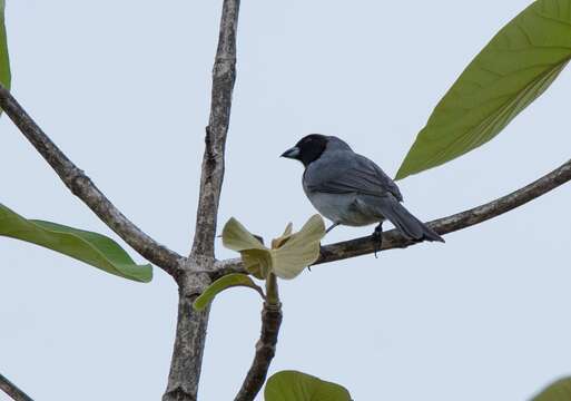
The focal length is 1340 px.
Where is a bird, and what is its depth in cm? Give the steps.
Location: (353, 189)
Opposite edges: (294, 146), (443, 241)
Span in the image = sqrt((443 - 294)^2 + (241 - 146)^2) = 177 px
Actual span: about 14.5 cm
Distance = focal length * actual span / span in the image = 1340 * 14.5 / 177 = 109.8 cm
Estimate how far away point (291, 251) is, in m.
0.50
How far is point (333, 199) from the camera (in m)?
1.10
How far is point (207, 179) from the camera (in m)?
0.60
